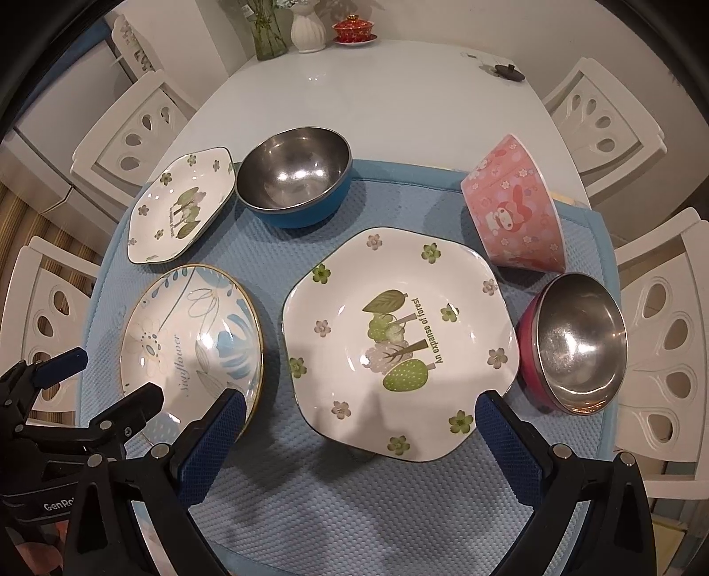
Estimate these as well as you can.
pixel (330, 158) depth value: 25.2 centimetres
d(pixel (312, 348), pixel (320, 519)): 16.1 centimetres
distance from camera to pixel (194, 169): 31.3 centimetres
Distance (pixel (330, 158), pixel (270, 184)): 7.4 centimetres
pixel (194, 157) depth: 30.3 centimetres
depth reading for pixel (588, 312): 18.6 centimetres
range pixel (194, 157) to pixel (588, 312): 52.9 centimetres
